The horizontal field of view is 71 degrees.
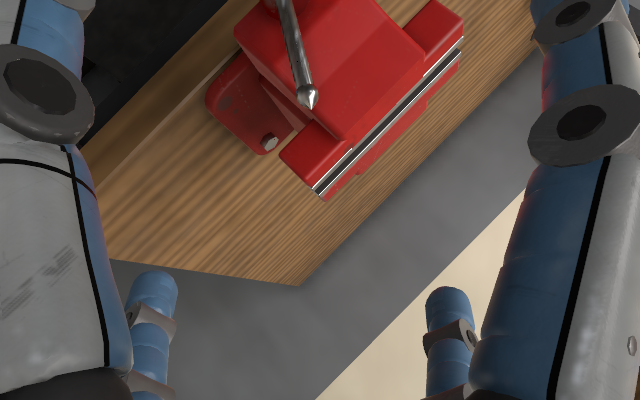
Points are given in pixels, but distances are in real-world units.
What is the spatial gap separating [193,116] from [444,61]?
0.196 meters

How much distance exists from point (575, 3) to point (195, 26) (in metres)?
0.366

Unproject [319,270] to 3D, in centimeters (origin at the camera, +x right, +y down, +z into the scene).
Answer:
(-0.1, 16.1, 101.6)

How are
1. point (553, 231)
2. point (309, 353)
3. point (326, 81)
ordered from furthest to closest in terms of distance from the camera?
point (309, 353) → point (326, 81) → point (553, 231)

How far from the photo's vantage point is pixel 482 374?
0.161ft

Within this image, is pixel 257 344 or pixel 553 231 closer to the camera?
pixel 553 231

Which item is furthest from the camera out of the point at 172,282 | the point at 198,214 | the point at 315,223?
the point at 315,223

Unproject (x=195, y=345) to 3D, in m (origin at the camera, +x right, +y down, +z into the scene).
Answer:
(-0.292, 0.341, 1.043)

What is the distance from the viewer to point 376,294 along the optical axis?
3.198 ft

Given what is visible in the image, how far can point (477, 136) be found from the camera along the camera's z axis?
1002mm

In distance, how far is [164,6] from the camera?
107.3cm

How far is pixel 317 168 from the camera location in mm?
277

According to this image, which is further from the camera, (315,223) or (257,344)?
(257,344)

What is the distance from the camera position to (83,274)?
1.93 inches

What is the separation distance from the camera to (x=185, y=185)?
41.6cm

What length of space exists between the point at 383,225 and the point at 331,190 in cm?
70.0

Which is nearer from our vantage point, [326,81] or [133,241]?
[326,81]

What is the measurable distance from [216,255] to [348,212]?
1.177ft

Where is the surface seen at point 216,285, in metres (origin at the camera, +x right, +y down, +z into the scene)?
(-0.248, 0.205, 1.065)

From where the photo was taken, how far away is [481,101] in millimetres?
1011

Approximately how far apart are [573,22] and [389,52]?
0.661 feet

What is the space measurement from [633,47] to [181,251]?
48.6cm

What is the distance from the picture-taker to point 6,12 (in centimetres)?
6.3
